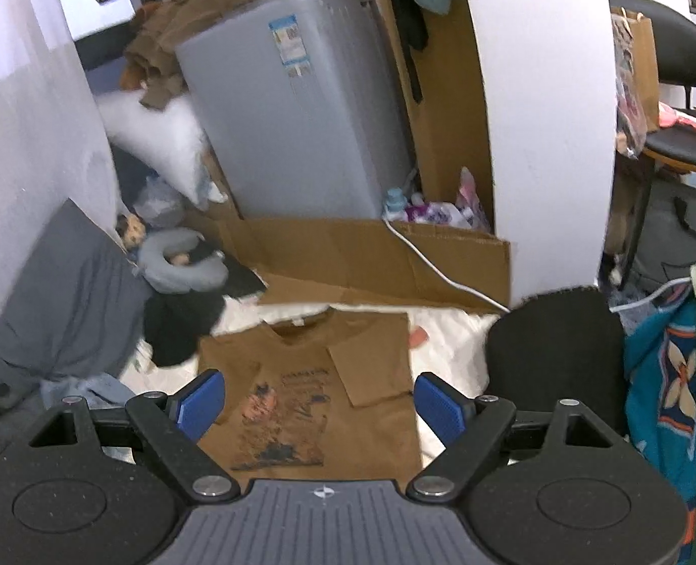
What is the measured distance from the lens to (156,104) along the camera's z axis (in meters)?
0.90

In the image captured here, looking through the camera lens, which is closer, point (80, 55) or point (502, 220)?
point (502, 220)

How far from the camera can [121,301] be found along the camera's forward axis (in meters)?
0.98

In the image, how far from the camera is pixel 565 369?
23.21 inches

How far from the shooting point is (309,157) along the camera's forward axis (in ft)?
2.98

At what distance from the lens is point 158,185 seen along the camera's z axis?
1.06 m

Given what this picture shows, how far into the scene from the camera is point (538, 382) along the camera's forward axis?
0.59 meters

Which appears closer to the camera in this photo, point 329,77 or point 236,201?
point 329,77

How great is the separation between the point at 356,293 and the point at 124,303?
0.69m

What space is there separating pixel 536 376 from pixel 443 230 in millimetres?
369

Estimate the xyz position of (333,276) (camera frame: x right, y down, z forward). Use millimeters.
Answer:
(-41, -17, 1093)

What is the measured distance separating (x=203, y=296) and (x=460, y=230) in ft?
2.33

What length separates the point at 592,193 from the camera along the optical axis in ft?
1.92

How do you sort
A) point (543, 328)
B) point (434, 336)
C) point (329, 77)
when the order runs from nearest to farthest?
point (543, 328)
point (329, 77)
point (434, 336)

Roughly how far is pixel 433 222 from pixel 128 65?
3.486 ft

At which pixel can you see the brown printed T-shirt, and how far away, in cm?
(314, 390), 81.7 cm

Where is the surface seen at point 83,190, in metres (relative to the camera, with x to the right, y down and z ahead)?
(-0.802, -0.287, 0.919)

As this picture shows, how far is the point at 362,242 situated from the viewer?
3.092 ft
